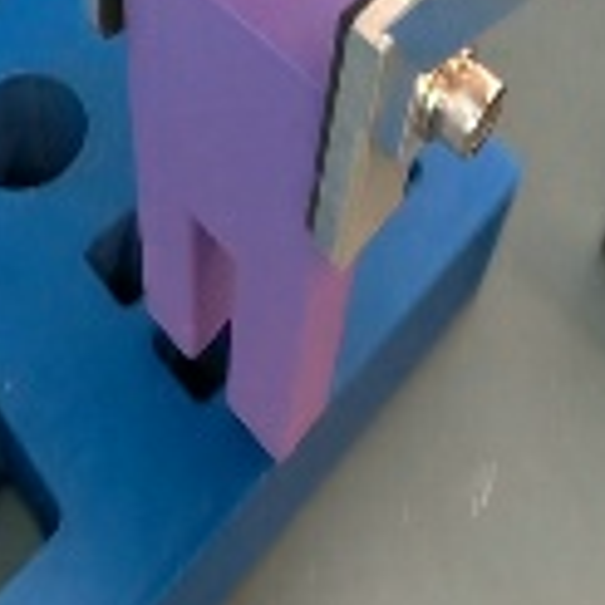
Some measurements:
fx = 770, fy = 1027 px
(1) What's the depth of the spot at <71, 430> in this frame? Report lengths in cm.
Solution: 20.5 cm.
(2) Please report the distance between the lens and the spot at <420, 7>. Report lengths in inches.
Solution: 4.2 in.
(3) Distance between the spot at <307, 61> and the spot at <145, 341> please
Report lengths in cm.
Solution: 11.0 cm.
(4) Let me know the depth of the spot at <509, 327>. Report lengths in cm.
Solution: 30.4 cm.
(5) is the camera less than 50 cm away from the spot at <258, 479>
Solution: Yes.
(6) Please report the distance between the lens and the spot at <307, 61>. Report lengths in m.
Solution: 0.128 m.
